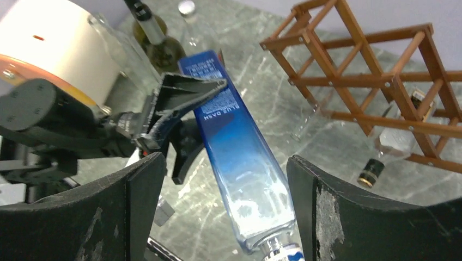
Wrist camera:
Seen from the wrist camera, the reddish-brown wooden lattice rack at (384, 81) is offset from the fingertips by 23.6 centimetres to the right.
Only counting the approach direction, the blue bottle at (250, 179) is forward of the fingertip plane by 2.7 centimetres.
Measured against the claw, the blue bottle lies right.
